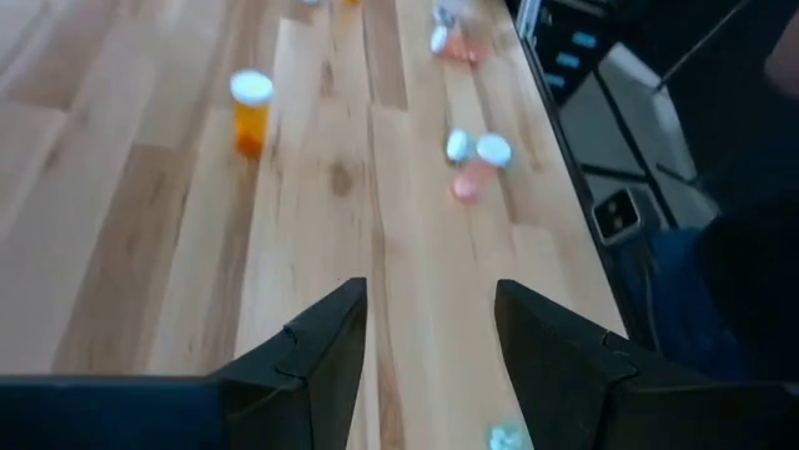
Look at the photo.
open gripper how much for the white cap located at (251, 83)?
2.7 centimeters.
